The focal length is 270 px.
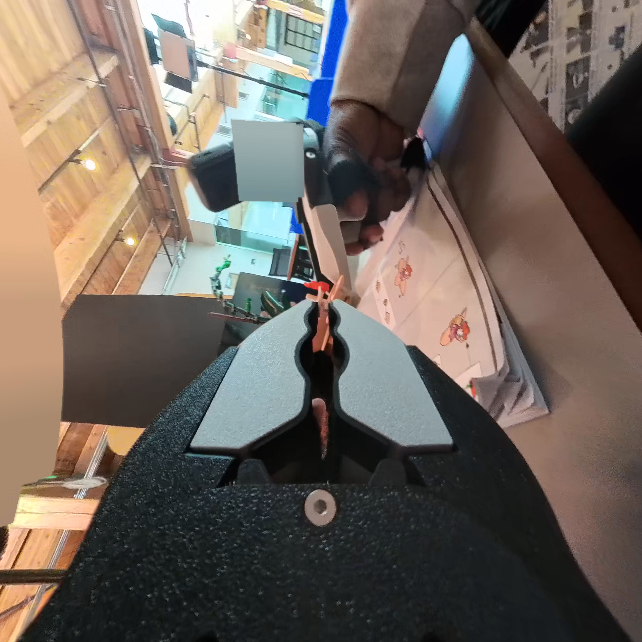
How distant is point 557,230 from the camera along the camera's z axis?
10.9 centimetres

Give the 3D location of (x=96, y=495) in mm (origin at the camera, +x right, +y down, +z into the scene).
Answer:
(-2773, 2152, 3331)

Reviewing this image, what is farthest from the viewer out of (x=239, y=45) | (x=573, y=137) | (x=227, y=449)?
(x=239, y=45)

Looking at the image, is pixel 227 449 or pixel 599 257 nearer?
pixel 227 449

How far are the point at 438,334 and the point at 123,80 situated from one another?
5233mm

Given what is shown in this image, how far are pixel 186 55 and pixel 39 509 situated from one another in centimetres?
340.2

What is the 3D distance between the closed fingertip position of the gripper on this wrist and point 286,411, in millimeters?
80

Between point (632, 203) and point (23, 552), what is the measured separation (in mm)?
5230

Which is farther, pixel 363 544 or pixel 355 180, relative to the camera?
pixel 355 180

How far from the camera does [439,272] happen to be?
18.3cm

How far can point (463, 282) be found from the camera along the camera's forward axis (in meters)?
0.158

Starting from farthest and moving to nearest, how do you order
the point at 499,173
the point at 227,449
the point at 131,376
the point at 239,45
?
the point at 239,45 → the point at 131,376 → the point at 499,173 → the point at 227,449

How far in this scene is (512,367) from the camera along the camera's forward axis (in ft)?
0.369

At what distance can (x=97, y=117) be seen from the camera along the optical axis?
343.8 centimetres

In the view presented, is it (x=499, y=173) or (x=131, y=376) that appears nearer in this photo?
(x=499, y=173)

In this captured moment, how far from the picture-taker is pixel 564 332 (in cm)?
10.0

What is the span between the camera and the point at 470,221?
165 millimetres

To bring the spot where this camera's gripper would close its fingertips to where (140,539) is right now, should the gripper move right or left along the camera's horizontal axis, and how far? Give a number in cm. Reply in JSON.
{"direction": "left", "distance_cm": 3.1}

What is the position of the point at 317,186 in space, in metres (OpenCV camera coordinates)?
(-0.002, -0.086, 0.172)

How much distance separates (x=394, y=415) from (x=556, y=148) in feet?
0.492

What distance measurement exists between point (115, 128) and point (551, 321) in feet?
18.078

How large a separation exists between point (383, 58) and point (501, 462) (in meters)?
0.247

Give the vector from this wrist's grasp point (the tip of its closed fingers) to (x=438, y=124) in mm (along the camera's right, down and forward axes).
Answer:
(98, -156, 81)

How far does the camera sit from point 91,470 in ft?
11.599

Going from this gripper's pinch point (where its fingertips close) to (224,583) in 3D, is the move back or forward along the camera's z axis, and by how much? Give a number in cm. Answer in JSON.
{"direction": "back", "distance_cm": 10.3}

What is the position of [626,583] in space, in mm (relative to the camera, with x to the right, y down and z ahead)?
(83, 71, 73)

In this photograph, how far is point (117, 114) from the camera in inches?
132.39
